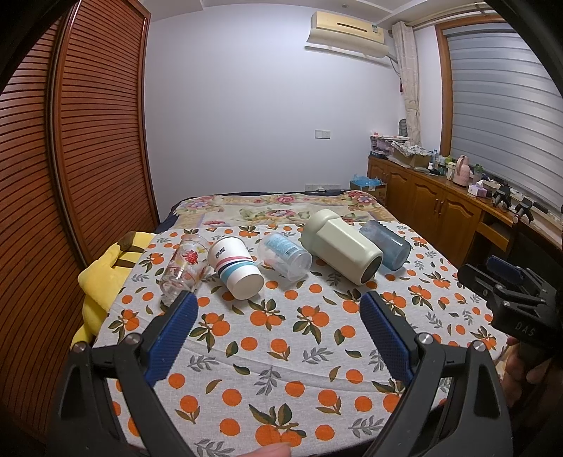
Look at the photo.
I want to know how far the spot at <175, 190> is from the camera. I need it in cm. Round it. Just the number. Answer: 213
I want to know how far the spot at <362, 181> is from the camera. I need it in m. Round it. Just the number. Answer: 2.05
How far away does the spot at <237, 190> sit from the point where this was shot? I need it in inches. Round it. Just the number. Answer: 89
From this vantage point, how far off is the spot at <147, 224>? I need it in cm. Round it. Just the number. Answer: 112
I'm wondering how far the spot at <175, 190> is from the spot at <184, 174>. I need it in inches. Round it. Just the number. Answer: 8
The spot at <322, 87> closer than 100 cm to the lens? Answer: No.
